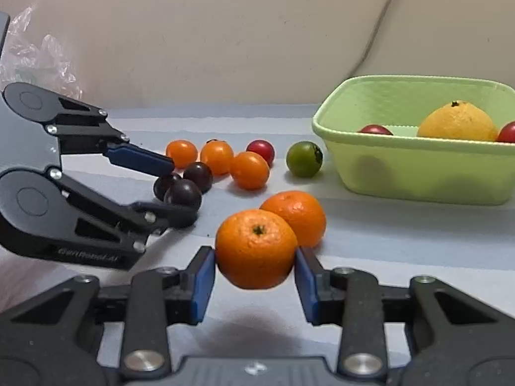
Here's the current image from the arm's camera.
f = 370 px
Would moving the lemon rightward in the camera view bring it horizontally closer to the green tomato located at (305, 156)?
No.
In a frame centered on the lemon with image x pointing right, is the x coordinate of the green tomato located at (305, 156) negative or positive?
Negative.
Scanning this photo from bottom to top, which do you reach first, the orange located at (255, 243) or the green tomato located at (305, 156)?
The orange.
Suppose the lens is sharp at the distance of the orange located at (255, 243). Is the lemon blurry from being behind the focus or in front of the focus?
Behind the focus.
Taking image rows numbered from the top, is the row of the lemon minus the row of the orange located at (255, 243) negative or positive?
Negative.
